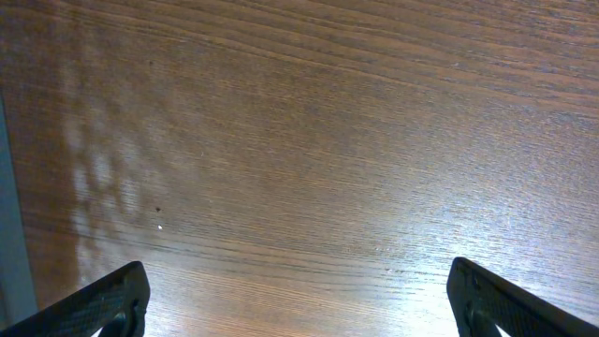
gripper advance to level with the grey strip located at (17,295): 0.113 meters.
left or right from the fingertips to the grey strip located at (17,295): Left.
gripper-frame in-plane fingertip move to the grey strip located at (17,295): 0.242 meters left, 0.139 meters down.
